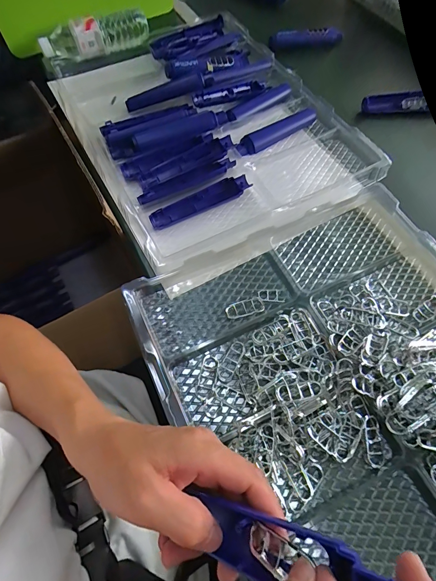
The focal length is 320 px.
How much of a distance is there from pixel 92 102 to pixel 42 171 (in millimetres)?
163

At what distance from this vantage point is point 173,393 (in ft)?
1.263

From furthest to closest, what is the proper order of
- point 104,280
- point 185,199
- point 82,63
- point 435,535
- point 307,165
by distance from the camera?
point 104,280, point 82,63, point 307,165, point 185,199, point 435,535

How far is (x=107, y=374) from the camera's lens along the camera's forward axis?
1.630 feet

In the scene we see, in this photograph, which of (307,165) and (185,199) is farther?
(307,165)

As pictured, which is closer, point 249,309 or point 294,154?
point 249,309

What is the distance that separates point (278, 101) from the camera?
628 millimetres

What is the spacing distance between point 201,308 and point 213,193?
0.630 feet

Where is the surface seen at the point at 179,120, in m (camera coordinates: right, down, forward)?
(-0.067, -0.295, 0.559)

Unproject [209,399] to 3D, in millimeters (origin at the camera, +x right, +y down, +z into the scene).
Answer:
(-10, 129, 381)

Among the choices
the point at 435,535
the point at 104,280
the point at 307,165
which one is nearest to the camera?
the point at 435,535

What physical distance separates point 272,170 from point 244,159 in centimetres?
5.0

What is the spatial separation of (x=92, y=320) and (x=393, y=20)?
0.999 m

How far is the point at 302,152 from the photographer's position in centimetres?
56.9

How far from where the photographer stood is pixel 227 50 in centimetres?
69.7

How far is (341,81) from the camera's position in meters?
1.032

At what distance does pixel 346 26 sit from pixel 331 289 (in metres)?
0.917

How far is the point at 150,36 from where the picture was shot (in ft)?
2.293

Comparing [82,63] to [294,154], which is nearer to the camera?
[294,154]

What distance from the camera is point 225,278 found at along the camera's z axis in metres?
0.452

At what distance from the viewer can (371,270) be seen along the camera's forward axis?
464 mm

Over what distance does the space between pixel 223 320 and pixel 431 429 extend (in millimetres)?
261

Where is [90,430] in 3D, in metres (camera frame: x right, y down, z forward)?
(-0.098, 0.108, 0.248)
